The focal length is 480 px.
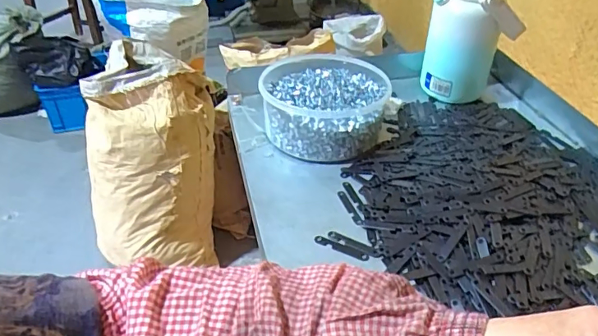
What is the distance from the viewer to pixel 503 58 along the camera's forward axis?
703 millimetres

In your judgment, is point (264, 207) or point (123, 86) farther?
point (123, 86)

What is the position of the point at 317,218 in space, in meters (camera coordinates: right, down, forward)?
(0.018, 0.048, 0.451)

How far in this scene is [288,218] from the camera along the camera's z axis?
458mm

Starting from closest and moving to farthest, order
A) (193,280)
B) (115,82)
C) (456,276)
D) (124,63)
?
1. (193,280)
2. (456,276)
3. (115,82)
4. (124,63)

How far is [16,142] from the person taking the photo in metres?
2.052

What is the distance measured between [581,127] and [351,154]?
0.966ft

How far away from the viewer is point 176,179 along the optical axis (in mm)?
1264

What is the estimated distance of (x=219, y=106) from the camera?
1627 millimetres

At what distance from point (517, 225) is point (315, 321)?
245mm

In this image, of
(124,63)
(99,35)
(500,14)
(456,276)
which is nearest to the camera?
(456,276)

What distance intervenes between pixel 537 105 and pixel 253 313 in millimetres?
527

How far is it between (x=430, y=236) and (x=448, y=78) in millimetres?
287

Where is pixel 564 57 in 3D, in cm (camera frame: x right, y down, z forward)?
(87.4, -36.5, 152.0)

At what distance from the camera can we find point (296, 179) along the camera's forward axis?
0.516 metres

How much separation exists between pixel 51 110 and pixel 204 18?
2.840ft

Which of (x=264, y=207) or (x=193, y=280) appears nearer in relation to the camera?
(x=193, y=280)

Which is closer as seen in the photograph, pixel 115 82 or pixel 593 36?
pixel 115 82

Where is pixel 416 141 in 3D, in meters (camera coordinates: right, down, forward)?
(0.141, -0.031, 0.563)

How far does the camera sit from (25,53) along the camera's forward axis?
1920 millimetres

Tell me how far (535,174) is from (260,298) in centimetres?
34.8

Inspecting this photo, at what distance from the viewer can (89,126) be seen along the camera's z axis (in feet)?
3.944

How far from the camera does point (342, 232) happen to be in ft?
1.455
